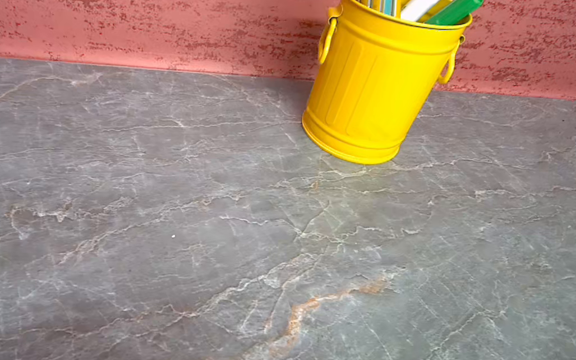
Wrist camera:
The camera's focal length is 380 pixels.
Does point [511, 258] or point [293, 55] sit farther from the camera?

point [293, 55]

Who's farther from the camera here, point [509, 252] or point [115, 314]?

point [509, 252]

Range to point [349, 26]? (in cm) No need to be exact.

31 centimetres

